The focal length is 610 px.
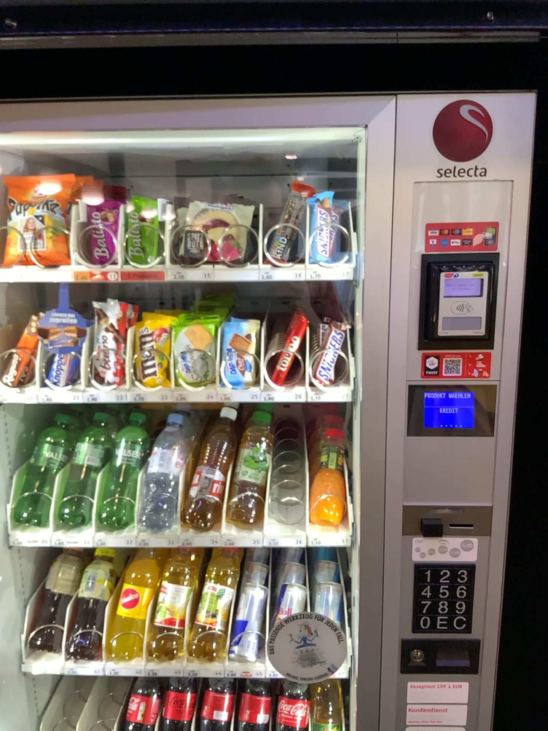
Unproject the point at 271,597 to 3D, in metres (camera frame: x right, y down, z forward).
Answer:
(0.00, 0.50, 1.29)

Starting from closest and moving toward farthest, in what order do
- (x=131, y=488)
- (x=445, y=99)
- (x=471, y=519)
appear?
(x=445, y=99), (x=471, y=519), (x=131, y=488)

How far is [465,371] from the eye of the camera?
876mm

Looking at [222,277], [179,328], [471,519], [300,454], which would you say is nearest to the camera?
[471,519]

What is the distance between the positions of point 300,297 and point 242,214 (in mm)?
254

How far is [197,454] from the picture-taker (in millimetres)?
1224

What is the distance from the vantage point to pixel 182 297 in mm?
1345

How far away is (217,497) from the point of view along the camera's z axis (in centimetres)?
115

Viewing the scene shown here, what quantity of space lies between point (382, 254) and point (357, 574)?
0.49 meters

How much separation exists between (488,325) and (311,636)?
570 millimetres

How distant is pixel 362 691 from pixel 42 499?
0.65m

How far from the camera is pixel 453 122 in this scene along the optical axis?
805mm

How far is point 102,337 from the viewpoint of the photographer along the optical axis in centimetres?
109

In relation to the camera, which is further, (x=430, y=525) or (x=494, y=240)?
(x=430, y=525)

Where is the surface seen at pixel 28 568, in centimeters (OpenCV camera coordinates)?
(-50, 43, 125)

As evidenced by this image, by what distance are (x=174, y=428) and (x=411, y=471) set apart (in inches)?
22.9

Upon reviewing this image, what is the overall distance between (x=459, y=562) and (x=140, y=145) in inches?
33.1

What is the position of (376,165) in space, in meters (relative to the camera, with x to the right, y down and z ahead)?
(0.14, -0.26, 0.82)

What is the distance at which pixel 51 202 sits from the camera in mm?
1080

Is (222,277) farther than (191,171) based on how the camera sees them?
No

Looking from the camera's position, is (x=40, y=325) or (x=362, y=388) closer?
(x=362, y=388)

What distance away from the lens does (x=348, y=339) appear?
1.03 meters

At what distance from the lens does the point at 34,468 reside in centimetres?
116
